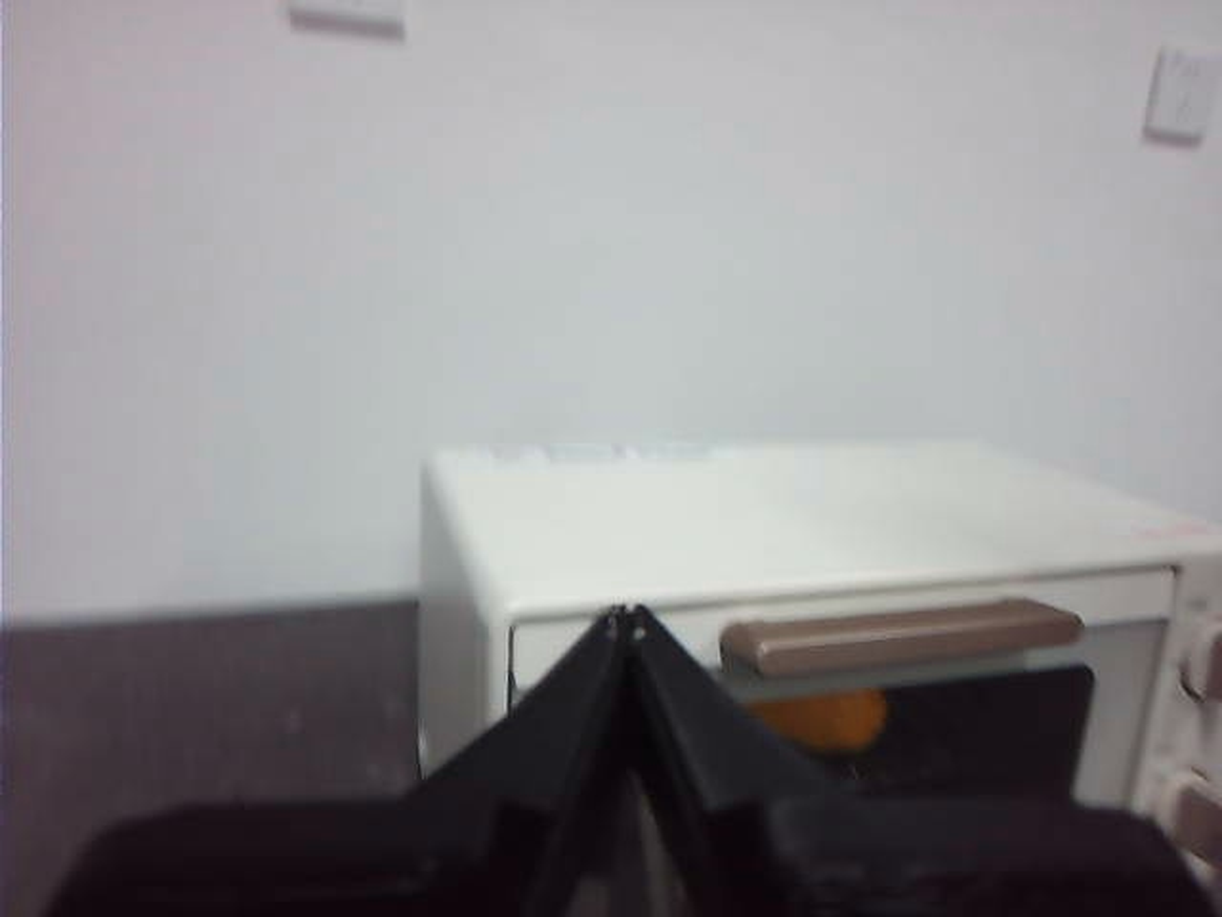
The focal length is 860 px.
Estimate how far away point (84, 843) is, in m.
0.456
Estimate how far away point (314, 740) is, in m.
0.562
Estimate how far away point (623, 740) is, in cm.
11.3
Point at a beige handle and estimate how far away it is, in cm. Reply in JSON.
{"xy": [825, 644], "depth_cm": 28.8}
